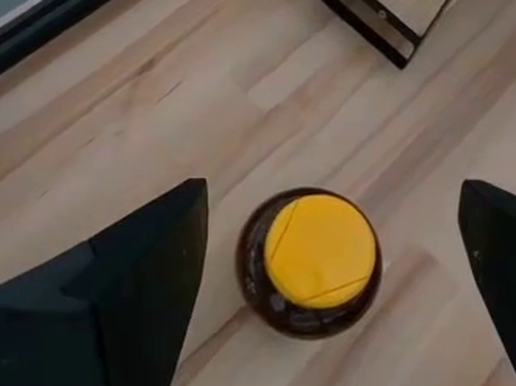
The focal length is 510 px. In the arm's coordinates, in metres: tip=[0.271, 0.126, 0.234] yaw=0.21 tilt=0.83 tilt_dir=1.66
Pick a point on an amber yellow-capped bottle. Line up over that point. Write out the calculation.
Amber yellow-capped bottle: pixel (308, 266)
Where the gripper would land: (287, 287)
Offset right in the image ≈ 0.009 m
Offset up in the image ≈ 0.008 m
Image right, in the arm's axes = (cos(yaw), sin(yaw)) = (cos(0.21), sin(0.21)) = (0.978, 0.208)
Image up, in the arm's axes = (-sin(yaw), cos(yaw)) = (-0.208, 0.978)
Move = offset right * image right + offset up * image up = 0.009 * (0.978, 0.208) + 0.008 * (-0.208, 0.978) = (0.007, 0.010) m
Target = tip + move = (0.271, 0.126) + (0.007, 0.010) = (0.278, 0.136) m
Distance to move = sqrt(0.007^2 + 0.010^2) = 0.012 m
Already lined up (within 0.02 m)? 0.012 < 0.02, so yes
